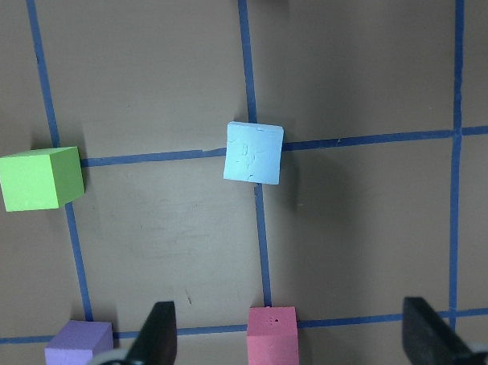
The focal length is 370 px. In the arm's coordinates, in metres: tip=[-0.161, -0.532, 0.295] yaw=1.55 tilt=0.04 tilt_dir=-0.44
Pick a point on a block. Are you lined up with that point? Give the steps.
Block: pixel (40, 180)
Where the gripper would land: (274, 183)
Gap right in the image ≈ -0.249 m
Gap up in the image ≈ 0.019 m
Image right, in the arm's axes = (cos(yaw), sin(yaw)) = (cos(1.55), sin(1.55)) = (0.021, 1.000)
Image up, in the arm's axes = (-sin(yaw), cos(yaw)) = (-1.000, 0.021)
Move = gap right × image right + gap up × image up = -0.249 × (0.021, 1.000) + 0.019 × (-1.000, 0.021) = (-0.024, -0.249) m
Goal = tip + move = (-0.161, -0.532) + (-0.024, -0.249) = (-0.185, -0.781) m
Length of the move = √((-0.024)² + (-0.249)²) = 0.250 m
Lined up (within 0.02 m)? 0.250 ≥ 0.02, so no
